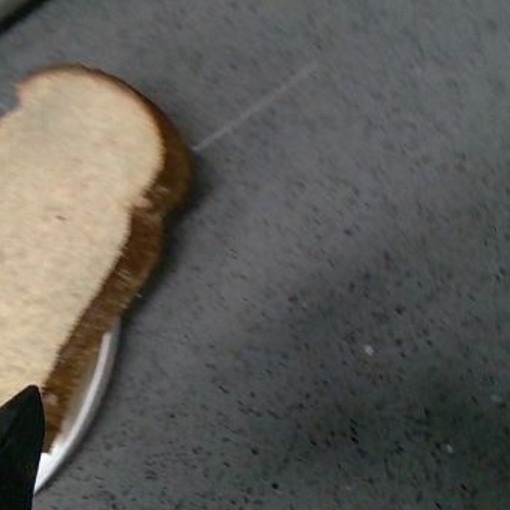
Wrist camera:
Prompt: Give the along-axis distance from the fingertip plane to the bread.
Response: 0.126 metres

Prompt: For the bread, what's the left/right correction for the gripper?
Response: 0.080 metres left

